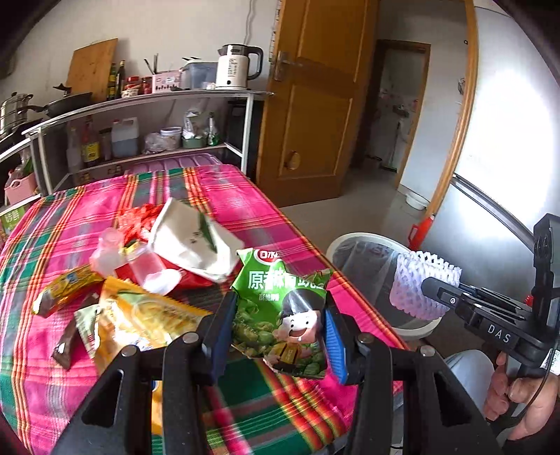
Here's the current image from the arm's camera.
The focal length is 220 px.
If you stretched a string from the white paper bag at <193, 242> straight to the green snack bag at <280, 308>, how long would it be?
101 mm.
Which is farther out, the bin at <354, 242> or the yellow chip bag at <140, 322>?
The bin.
Find which of the green snack bag at <280, 308> and the spot at pixel <415, 97> lies farther from the camera.
The spot at pixel <415, 97>.
Depth of the white paper bag at <193, 242> from the viewer?
172 mm.
distance camera the spot at pixel <352, 340>
74 mm.
depth from camera for the spot at pixel <450, 185>
527 mm.
Of the spot at pixel <265, 127> and the spot at pixel <317, 267>, which is a longer way from the camera?
The spot at pixel <265, 127>.
